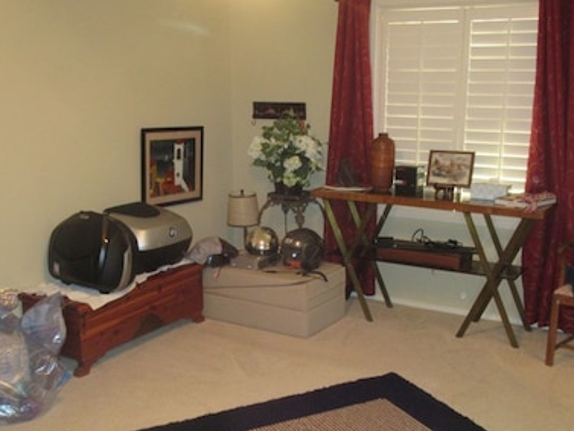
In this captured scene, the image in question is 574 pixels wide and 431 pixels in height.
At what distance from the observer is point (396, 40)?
466 cm

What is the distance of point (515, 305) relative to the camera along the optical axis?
449cm

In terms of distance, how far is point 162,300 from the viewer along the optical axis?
4163 millimetres

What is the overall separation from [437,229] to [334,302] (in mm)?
902

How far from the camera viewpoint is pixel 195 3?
4.90 metres

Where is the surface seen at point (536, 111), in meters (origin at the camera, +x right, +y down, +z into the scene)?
(1.51, -0.62, 4.16)

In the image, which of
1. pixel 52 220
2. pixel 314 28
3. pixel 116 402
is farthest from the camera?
pixel 314 28

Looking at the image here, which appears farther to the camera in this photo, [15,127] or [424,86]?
[424,86]

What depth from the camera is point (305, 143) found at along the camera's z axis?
4.66 metres

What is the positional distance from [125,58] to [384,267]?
2.29m

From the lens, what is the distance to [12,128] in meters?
3.79

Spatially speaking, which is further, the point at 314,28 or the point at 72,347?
the point at 314,28

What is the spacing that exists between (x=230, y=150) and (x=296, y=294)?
161cm

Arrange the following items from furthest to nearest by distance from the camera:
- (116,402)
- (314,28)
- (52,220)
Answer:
(314,28) → (52,220) → (116,402)

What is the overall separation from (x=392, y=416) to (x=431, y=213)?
1864 millimetres

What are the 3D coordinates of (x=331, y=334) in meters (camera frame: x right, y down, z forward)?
(0.28, 0.76, 4.30)

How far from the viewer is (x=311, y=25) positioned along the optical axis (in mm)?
4915

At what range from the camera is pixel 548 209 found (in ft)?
13.4

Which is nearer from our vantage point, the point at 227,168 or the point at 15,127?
the point at 15,127

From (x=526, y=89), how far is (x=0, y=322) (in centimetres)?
338

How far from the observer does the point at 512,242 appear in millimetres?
4051

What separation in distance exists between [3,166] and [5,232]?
36cm

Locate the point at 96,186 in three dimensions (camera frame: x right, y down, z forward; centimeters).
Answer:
(-119, -18, 430)
